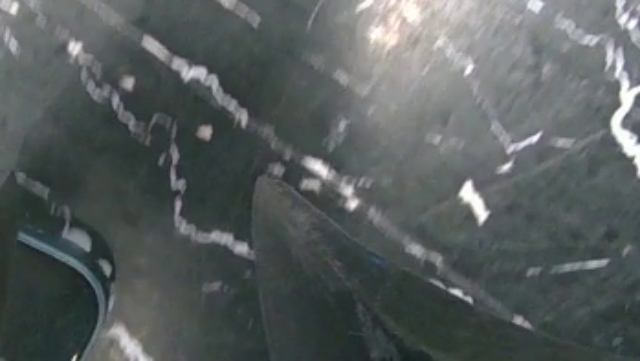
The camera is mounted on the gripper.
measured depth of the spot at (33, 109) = 14.3 centimeters
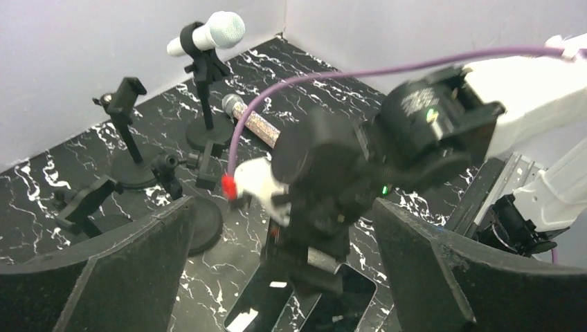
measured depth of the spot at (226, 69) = 52.2 centimeters
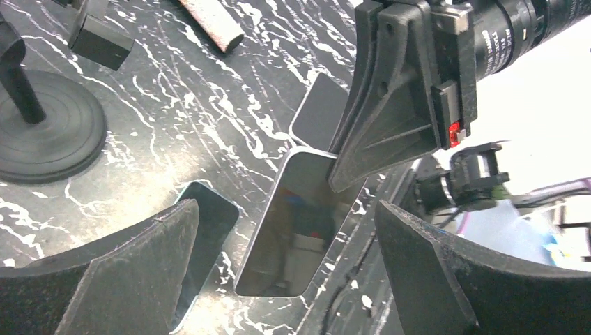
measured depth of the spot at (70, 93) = 29.6 centimeters
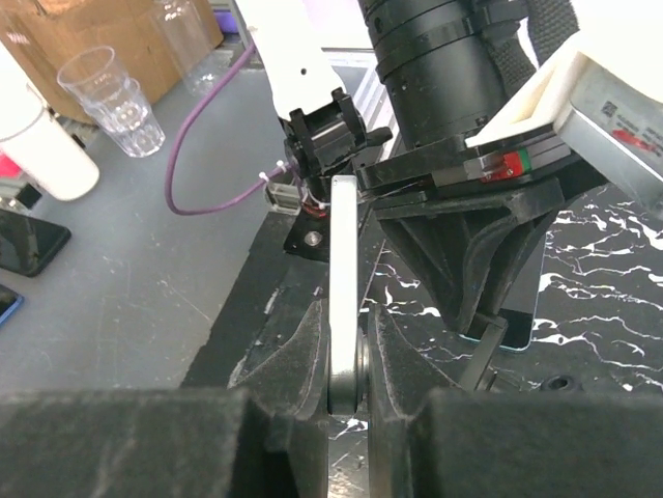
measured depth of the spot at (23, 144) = 60.5 centimeters
